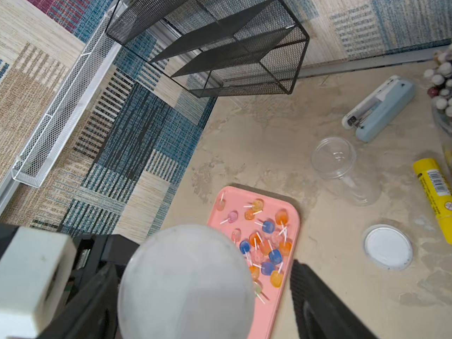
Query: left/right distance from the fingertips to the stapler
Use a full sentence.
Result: The sideways correction needed to align the end effector with the stapler is 28 centimetres to the right.
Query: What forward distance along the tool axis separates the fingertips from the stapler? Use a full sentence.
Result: The forward distance from the fingertips along the gripper's axis to the stapler is 31 centimetres.
